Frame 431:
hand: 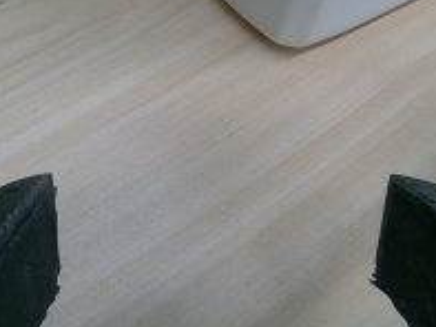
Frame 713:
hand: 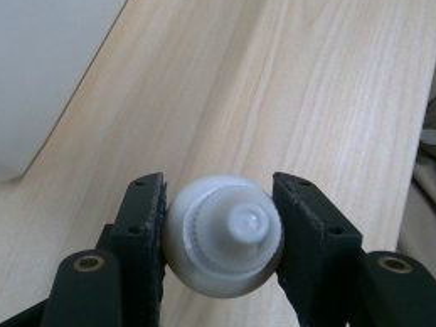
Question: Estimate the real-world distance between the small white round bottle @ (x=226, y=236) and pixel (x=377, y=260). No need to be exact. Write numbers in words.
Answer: three centimetres

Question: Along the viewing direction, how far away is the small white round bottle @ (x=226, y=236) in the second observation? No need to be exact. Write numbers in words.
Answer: eight centimetres

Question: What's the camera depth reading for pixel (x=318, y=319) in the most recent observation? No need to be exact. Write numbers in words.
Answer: eight centimetres

